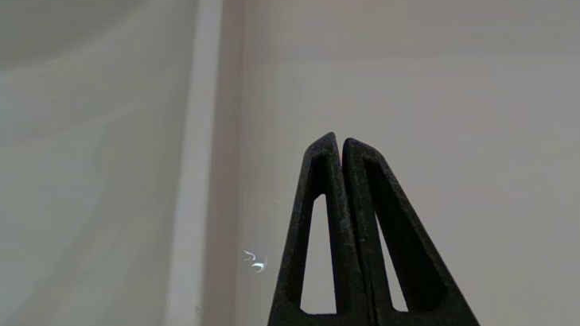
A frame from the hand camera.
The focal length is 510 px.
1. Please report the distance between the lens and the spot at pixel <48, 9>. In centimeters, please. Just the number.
40.3
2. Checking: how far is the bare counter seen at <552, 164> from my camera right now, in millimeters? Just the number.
297
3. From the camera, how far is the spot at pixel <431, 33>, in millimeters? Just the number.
359
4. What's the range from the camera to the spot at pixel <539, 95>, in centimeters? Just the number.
32.5
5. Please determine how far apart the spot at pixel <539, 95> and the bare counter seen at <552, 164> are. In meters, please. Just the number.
0.052
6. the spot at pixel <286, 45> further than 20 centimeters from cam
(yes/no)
Yes
